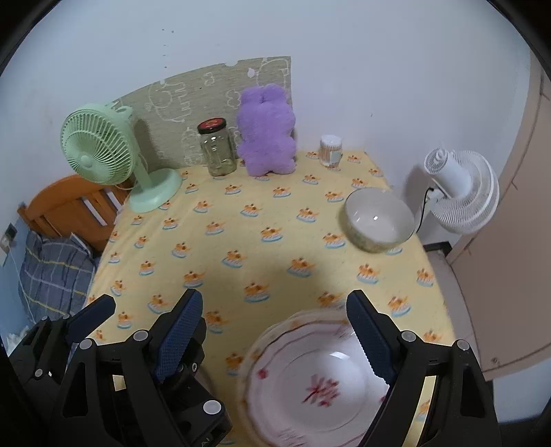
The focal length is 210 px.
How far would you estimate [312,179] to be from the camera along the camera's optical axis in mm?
488

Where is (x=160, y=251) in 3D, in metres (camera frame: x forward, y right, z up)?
(0.392, -0.233, -0.033)

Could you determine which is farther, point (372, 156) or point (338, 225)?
point (372, 156)

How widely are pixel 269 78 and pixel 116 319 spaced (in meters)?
0.625

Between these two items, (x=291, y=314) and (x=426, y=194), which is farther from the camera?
(x=426, y=194)

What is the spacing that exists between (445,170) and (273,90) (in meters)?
0.494

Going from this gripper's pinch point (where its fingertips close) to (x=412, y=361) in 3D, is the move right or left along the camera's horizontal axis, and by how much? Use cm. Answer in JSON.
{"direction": "right", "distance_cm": 5.0}

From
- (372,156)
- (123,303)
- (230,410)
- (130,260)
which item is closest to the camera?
(230,410)

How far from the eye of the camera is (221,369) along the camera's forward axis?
0.829 feet

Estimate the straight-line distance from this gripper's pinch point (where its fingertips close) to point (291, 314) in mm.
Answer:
190

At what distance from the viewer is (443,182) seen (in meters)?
0.452

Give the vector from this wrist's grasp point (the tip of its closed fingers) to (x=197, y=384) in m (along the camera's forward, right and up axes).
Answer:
(-0.059, -0.034, -0.028)

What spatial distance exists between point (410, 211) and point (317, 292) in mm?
213

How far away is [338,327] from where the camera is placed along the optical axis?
23.4 cm

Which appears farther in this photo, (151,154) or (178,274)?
(151,154)

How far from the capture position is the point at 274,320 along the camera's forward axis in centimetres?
29.6

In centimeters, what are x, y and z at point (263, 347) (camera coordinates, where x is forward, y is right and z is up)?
(23.4, -1.3, -13.7)

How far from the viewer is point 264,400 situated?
0.627 ft

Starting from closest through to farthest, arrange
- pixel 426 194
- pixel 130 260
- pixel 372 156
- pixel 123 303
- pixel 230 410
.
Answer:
pixel 230 410, pixel 123 303, pixel 130 260, pixel 426 194, pixel 372 156

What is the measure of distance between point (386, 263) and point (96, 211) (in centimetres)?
98.8

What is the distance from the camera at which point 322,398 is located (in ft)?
0.653

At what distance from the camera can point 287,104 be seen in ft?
1.430

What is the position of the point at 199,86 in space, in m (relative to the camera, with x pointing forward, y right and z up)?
(0.409, -0.185, 0.371)

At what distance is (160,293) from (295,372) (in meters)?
0.265

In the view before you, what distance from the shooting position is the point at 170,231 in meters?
0.423

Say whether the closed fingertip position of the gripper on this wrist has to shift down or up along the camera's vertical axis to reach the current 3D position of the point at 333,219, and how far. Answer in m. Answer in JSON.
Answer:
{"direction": "up", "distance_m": 0.068}

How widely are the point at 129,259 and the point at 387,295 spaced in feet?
1.673
